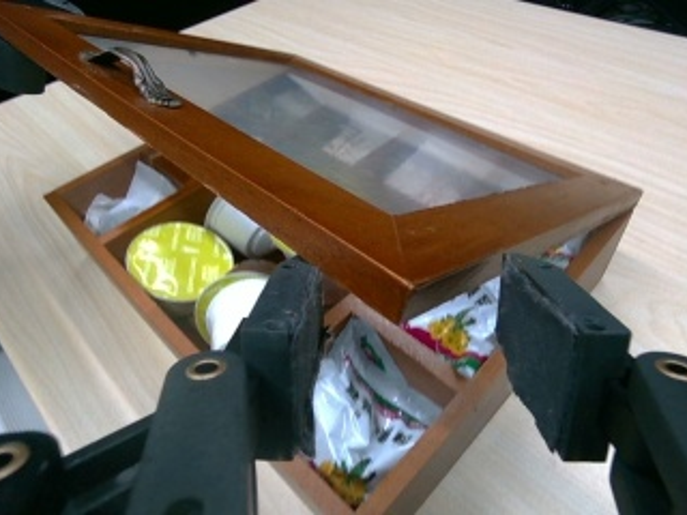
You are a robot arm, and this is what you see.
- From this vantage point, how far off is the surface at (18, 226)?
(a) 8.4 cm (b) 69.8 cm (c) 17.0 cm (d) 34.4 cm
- (d)
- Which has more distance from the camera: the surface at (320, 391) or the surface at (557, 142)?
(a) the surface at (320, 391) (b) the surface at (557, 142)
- (b)
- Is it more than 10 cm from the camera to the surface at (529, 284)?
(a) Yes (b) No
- (b)
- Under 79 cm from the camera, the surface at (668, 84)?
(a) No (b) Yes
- (b)
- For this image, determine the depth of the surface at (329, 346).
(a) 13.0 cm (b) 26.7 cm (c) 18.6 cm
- (c)
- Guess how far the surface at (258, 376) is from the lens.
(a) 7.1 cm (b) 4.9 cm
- (a)
